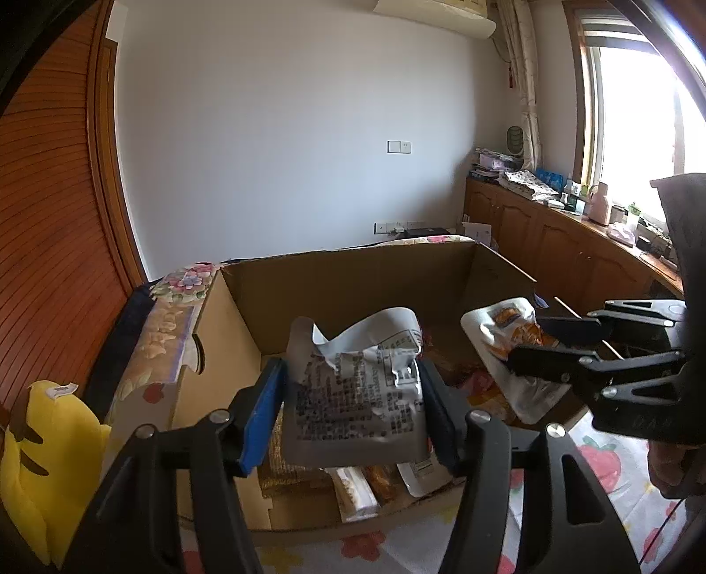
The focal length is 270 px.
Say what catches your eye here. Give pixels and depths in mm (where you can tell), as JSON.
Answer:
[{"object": "open cardboard box", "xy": [353, 274], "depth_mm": 287}, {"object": "yellow plush toy", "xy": [40, 442]}, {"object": "crumpled silver packet", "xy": [353, 406], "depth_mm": 94}]

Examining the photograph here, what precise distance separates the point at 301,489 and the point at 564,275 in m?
1.57

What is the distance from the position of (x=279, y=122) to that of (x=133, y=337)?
1436 mm

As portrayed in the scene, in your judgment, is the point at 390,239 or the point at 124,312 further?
the point at 390,239

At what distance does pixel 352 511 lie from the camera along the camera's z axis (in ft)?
0.48

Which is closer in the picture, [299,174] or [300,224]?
[299,174]

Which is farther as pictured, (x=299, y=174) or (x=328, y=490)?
(x=299, y=174)

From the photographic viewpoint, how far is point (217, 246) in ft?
5.65

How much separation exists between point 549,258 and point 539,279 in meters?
0.15

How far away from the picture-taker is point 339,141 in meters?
1.54

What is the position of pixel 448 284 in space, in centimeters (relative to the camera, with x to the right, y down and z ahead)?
(12.1, -1.1, 32.3)

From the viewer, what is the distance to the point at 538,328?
0.444ft

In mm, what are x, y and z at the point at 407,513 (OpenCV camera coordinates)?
(43, 164, 150)

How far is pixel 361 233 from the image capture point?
6.341 feet

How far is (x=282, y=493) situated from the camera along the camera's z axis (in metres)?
0.17

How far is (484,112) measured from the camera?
156.9 cm

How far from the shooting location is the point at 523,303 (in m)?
0.16

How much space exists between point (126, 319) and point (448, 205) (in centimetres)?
211.8
